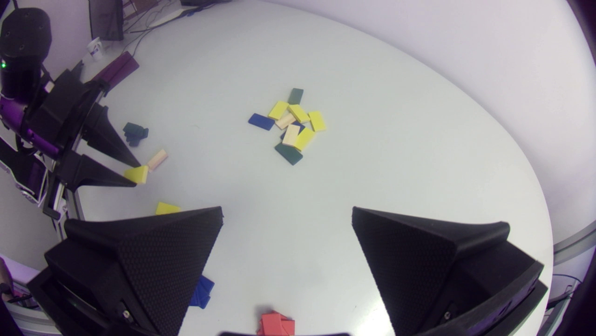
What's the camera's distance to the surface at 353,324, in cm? Its depth is about 20.4 centimetres.
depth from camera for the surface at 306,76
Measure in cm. Around 42.8 centimetres.
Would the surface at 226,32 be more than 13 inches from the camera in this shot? yep
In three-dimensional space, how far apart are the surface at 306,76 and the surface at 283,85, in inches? Roughly 2.2 inches in a straight line.
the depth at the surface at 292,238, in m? 0.268 metres from the camera.
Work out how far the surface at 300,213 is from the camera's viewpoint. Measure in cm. Roughly 28.5 centimetres.
